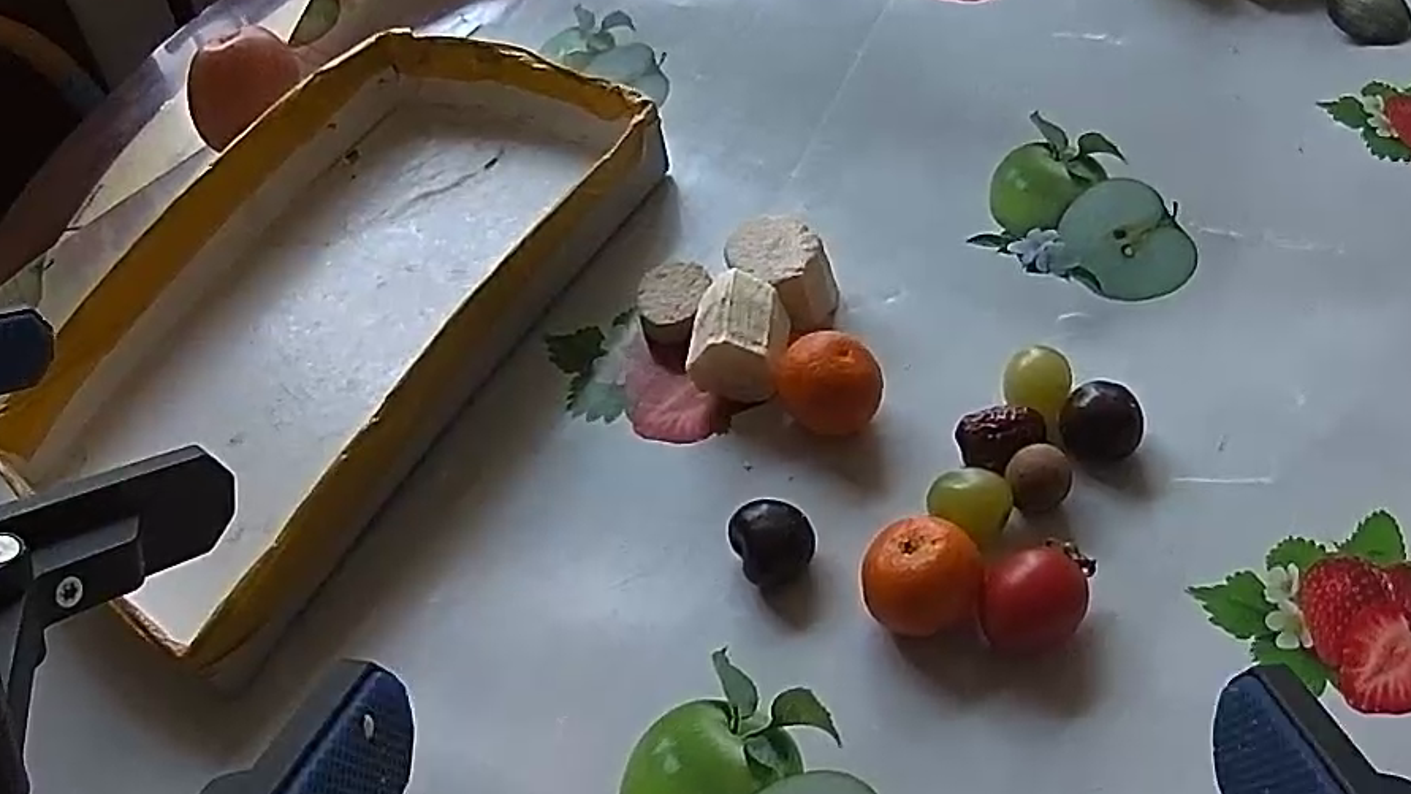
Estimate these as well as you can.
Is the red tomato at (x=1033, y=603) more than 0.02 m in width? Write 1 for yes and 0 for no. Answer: 1
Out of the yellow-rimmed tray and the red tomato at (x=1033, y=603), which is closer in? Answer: The red tomato
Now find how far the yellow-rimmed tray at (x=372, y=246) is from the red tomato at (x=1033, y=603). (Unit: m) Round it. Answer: Around 0.33 m
